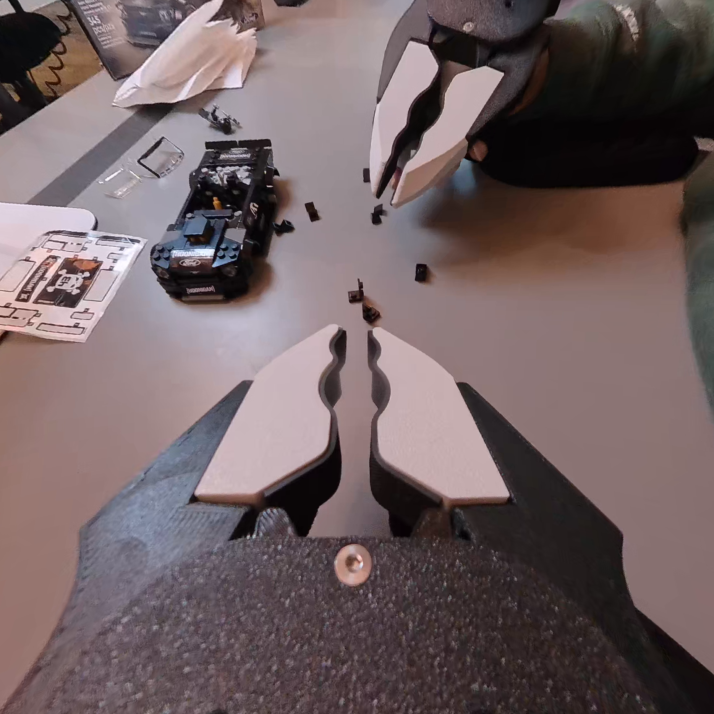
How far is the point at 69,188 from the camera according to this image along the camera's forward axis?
322 mm

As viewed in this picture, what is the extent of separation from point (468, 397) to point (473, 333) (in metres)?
0.130

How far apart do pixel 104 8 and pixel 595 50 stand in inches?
22.82

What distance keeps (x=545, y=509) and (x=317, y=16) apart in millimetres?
810

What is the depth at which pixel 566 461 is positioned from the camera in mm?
166

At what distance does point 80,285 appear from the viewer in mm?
249

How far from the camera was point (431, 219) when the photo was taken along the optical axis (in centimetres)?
26.5

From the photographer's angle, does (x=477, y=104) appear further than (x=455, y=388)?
Yes

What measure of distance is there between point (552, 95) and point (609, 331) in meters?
0.189

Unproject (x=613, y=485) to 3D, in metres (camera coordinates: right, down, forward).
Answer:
(0.133, 0.066, 0.159)

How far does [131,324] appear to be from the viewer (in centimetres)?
23.1

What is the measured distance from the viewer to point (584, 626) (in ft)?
0.143

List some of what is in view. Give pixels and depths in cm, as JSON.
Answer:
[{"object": "half-built car", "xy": [218, 221], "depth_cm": 23.7}]

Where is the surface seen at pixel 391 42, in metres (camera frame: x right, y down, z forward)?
(0.022, -0.204, 0.197)

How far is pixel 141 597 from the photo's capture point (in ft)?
0.150

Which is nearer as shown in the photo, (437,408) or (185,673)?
(185,673)

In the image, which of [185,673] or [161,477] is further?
[161,477]

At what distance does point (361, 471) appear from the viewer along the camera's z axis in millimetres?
171
